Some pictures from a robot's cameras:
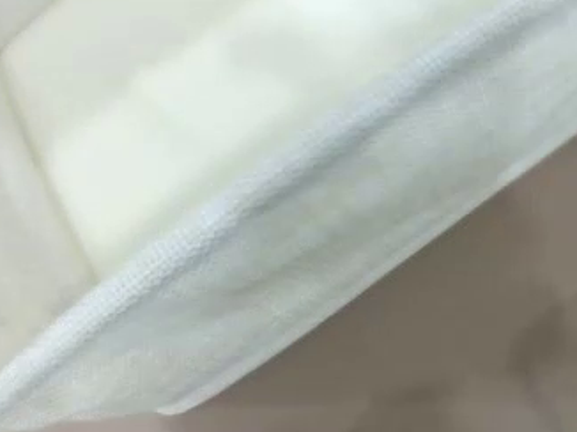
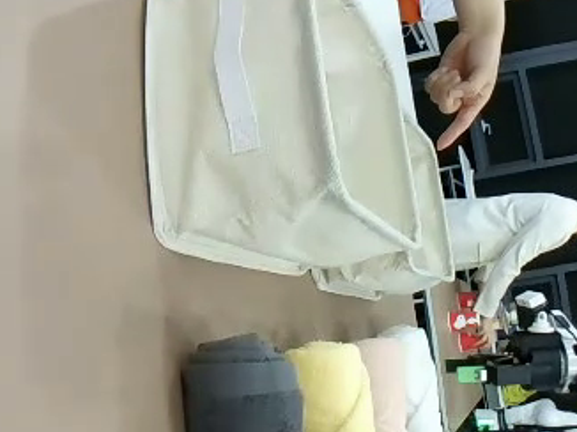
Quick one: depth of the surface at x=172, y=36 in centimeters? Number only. 46.8
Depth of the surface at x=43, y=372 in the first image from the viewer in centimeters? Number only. 12.6
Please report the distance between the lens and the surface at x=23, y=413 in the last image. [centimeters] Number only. 29.1
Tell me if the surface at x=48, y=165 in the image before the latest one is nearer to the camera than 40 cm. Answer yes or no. Yes.
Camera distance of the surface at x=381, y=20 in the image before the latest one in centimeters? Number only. 26.2
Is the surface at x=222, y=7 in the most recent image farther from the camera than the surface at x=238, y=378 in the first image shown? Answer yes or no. Yes.
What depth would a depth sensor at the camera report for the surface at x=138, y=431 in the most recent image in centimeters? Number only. 37.4
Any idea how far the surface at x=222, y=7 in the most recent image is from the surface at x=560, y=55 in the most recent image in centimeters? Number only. 447.6
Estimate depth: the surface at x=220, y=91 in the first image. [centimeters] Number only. 27.5
